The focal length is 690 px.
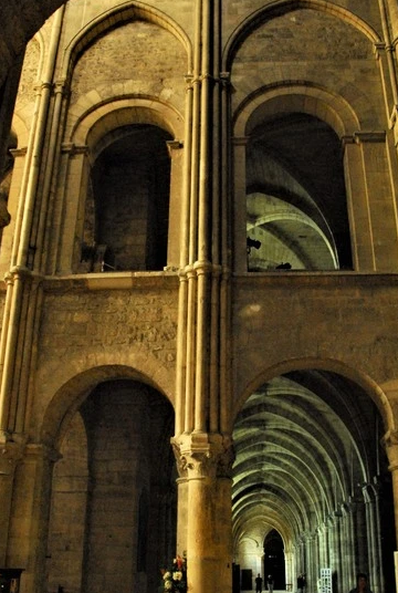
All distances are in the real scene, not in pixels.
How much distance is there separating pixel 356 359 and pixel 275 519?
46110 mm

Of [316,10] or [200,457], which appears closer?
[200,457]

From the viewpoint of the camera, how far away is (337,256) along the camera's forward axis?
17.8m

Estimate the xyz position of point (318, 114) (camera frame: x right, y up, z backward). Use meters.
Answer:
(2.55, 3.86, -14.60)

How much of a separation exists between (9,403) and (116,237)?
6.23 metres

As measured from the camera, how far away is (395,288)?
40.1 feet

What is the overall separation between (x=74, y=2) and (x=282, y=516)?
42.1 metres

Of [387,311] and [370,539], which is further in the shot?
[370,539]

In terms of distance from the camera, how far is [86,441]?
1532 cm

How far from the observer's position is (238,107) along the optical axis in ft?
46.5

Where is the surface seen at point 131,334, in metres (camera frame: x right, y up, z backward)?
(-1.20, -0.68, -12.31)

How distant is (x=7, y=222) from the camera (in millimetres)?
5711

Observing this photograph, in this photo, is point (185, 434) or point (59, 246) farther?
point (59, 246)

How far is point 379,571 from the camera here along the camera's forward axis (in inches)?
656

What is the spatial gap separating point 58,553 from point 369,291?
8361 millimetres

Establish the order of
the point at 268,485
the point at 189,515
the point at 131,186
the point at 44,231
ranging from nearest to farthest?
the point at 189,515 < the point at 44,231 < the point at 131,186 < the point at 268,485

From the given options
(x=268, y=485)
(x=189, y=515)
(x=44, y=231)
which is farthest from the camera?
(x=268, y=485)

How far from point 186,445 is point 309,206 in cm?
1021

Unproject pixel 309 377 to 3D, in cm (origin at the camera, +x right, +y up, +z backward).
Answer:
(300, -221, -1874)

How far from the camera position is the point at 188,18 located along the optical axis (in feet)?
49.5

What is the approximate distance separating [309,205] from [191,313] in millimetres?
8547

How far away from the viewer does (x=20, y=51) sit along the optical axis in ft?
18.3

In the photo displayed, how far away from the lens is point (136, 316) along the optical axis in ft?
40.7
